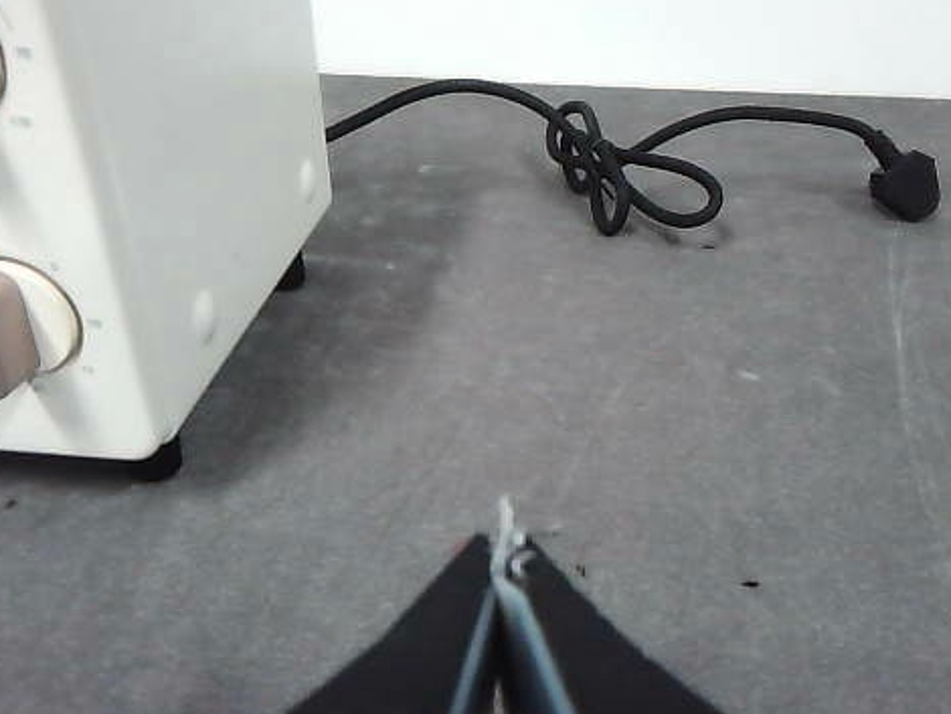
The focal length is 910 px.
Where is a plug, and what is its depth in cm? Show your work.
Pixel: (907, 189)
Opposite edges: (894, 162), (925, 216)
Apparent span = sqrt((925 - 894)**2 + (216 - 162)**2) = 62 px
Physical span ~ 3.5 cm
Distance = focal length * physical span / apparent span = 910 * 3.5 / 62 = 51.4 cm
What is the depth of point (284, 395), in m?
0.370
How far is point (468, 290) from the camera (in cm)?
44.5
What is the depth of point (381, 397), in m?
0.370
